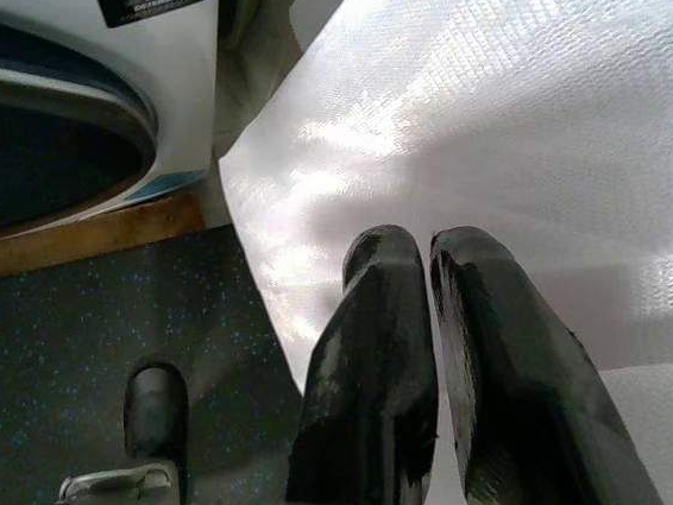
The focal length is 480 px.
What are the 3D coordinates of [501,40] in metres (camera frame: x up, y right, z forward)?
(0.045, 0.036, 0.100)

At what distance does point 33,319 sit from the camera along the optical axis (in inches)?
23.51

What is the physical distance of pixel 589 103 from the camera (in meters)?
0.089

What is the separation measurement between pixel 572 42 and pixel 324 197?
0.397 feet

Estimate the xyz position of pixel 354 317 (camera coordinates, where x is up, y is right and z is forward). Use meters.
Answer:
(-0.009, 0.003, 0.067)

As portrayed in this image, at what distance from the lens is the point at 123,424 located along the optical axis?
0.604 meters

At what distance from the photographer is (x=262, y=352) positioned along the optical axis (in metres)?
0.642

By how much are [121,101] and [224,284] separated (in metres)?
0.414

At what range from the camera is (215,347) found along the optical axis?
631 mm

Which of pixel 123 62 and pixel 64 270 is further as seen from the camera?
pixel 64 270

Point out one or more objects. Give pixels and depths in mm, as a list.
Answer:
- white bag (501,121): 107 mm

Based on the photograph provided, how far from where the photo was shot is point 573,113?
0.092 m

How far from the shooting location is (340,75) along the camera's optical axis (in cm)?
15.8

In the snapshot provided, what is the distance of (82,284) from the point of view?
609 mm

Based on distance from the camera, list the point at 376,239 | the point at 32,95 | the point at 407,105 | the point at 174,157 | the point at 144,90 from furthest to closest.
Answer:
the point at 174,157 → the point at 144,90 → the point at 32,95 → the point at 407,105 → the point at 376,239

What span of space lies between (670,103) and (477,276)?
0.049 meters

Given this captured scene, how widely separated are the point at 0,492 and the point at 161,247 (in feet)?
1.138

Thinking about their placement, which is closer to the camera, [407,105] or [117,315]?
[407,105]
